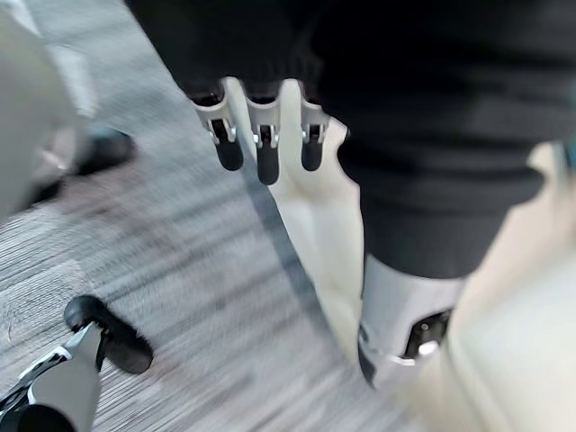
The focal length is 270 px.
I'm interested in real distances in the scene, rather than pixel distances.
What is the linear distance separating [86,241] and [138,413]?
1.232 ft

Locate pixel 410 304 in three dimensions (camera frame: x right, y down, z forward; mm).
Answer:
(32, 23, 77)

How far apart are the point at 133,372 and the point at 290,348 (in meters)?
0.346

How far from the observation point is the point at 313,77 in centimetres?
6.1

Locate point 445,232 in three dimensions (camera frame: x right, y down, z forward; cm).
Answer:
(3.3, 0.2, 6.0)

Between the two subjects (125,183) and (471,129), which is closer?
(471,129)

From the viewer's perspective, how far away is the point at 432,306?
0.244 ft

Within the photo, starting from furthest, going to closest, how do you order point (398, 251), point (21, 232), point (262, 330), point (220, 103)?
point (262, 330) → point (21, 232) → point (220, 103) → point (398, 251)

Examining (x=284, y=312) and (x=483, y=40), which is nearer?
(x=483, y=40)

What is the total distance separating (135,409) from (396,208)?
739 mm

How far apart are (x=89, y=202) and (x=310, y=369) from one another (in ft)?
2.100

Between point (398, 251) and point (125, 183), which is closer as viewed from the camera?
point (398, 251)

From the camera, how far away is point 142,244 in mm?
566

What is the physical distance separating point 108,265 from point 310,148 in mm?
555

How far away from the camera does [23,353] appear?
0.501m

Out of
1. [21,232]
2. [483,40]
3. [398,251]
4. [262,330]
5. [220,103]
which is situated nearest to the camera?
[483,40]

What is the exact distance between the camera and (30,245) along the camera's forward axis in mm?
498

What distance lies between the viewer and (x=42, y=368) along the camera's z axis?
0.324 meters

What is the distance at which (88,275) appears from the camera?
0.531 metres

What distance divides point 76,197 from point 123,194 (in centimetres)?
7.9

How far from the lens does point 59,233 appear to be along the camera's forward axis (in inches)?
20.23

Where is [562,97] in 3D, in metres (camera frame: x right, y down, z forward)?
(0.042, -0.020, 0.043)

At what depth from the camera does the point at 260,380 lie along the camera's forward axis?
66.8cm
